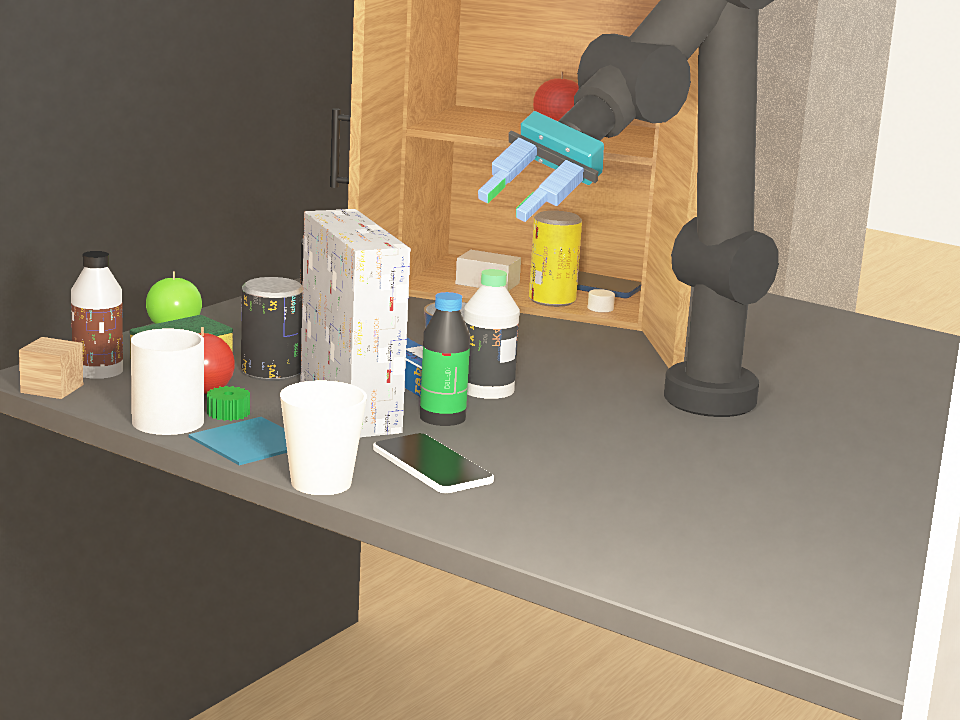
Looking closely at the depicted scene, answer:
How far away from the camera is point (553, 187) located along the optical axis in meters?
1.736

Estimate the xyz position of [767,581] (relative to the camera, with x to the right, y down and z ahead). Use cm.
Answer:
(26.8, 20.6, 157.6)

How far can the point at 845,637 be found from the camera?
1479 mm

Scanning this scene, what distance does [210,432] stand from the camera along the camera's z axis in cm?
184.2

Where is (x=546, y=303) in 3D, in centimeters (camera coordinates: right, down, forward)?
(9.2, -7.8, 233.0)

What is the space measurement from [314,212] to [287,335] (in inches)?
6.32

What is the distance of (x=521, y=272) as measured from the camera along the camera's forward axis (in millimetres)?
2489

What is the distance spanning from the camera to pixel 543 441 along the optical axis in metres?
1.880

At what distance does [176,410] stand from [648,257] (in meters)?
0.715

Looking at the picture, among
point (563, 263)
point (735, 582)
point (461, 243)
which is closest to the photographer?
point (735, 582)

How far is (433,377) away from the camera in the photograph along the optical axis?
189.3cm

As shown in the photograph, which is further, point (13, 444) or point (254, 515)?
point (254, 515)

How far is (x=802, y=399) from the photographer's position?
205.9cm

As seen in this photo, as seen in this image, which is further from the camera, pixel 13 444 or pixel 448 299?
pixel 13 444

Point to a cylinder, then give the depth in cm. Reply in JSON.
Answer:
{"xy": [601, 300], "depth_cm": 231.4}

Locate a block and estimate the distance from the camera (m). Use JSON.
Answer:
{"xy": [51, 367], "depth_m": 1.914}

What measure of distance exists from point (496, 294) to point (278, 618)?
1159mm

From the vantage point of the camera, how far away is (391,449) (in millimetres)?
1812

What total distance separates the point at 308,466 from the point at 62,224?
31.26 inches
